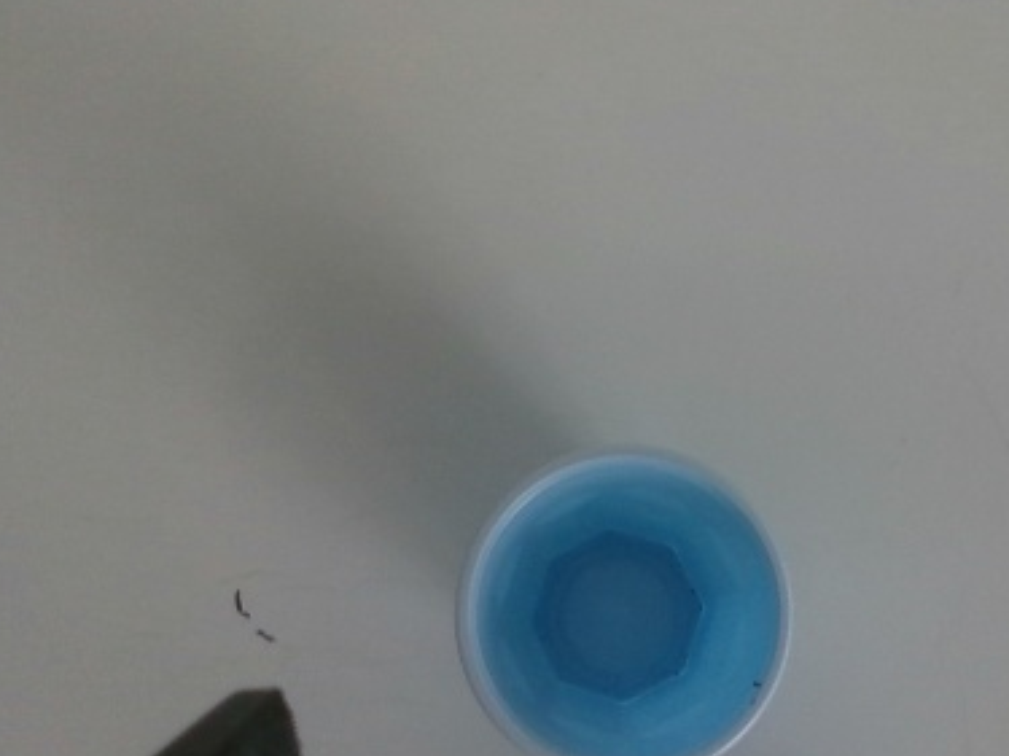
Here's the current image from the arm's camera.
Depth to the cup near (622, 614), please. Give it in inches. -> From the viewpoint of this photo, the cup near (622, 614) is 13.4 inches away.
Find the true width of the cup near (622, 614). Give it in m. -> The width of the cup near (622, 614) is 0.070 metres.
